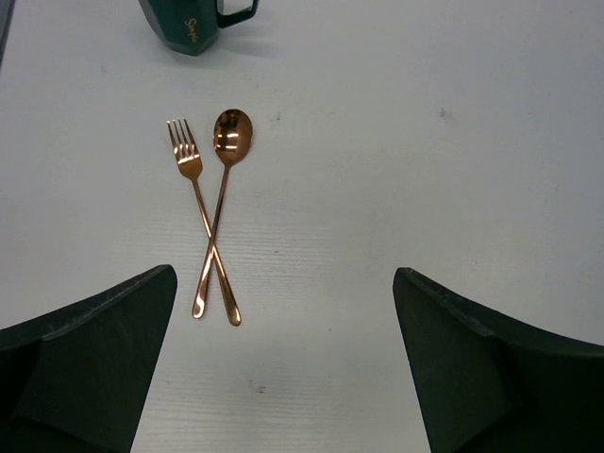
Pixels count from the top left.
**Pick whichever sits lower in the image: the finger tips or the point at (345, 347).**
The point at (345, 347) is lower in the image.

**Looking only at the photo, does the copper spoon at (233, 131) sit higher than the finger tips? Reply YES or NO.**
YES.

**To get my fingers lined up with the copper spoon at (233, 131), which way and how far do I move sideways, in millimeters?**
Close to 60 millimeters to the left.

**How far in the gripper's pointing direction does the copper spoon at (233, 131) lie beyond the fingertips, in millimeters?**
It's 225 millimeters.

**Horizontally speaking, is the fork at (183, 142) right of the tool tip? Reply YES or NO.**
NO

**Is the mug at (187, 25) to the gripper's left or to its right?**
Left.

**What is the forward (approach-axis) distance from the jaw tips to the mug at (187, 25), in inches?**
The mug at (187, 25) is 11.2 inches ahead.

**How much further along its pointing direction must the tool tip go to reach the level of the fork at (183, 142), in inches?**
9.0 inches ahead.

